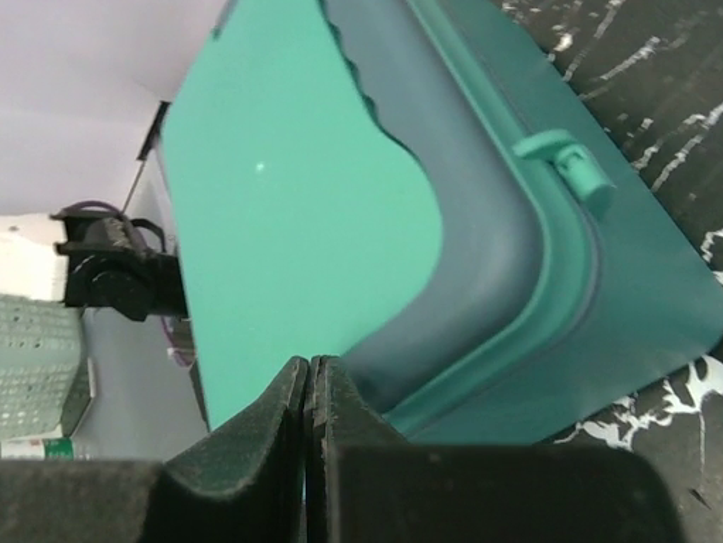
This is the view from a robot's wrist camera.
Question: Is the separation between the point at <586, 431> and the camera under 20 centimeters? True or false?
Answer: false

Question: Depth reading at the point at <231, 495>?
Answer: 4.3 centimeters

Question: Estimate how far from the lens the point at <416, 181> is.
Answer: 14.7 centimeters

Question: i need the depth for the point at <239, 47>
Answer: 23.7 centimeters

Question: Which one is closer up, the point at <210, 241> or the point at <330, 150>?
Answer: the point at <330, 150>

